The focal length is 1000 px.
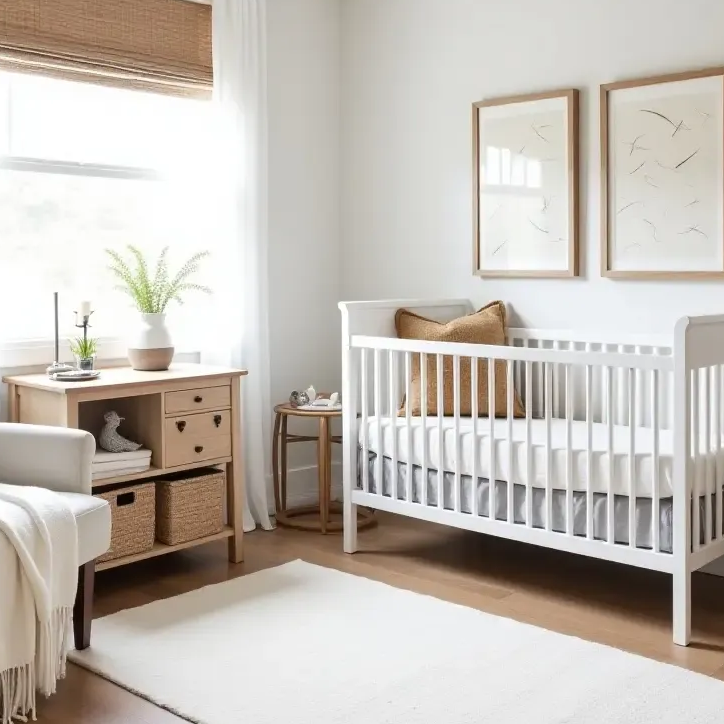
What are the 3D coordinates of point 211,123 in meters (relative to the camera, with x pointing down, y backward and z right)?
(-0.94, -3.91, -0.60)

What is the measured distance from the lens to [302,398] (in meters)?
4.09

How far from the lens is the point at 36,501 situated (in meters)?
2.46

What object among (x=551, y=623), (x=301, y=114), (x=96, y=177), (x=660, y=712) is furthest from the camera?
(x=301, y=114)

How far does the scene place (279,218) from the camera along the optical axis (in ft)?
14.0

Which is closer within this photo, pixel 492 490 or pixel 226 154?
pixel 492 490

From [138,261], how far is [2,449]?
116cm

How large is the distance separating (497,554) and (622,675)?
1.14 metres

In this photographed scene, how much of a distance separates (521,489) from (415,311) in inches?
39.1

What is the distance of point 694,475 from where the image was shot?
281 centimetres

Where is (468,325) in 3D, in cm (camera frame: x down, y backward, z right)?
(-14, -375, 40)

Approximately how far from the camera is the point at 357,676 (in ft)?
8.31

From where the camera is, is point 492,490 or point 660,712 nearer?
point 660,712

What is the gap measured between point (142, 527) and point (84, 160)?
136cm

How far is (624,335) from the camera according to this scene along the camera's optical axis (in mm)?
3529

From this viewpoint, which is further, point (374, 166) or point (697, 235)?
point (374, 166)

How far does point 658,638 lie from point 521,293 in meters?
1.52

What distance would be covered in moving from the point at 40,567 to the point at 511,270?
7.29ft

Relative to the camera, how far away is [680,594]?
2.78 meters

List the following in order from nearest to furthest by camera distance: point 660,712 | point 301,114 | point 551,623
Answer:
point 660,712 → point 551,623 → point 301,114

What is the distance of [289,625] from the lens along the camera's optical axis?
9.48ft

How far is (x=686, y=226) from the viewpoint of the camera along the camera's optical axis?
3405 millimetres

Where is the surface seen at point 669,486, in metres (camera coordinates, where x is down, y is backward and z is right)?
(0.35, -2.83, 0.86)
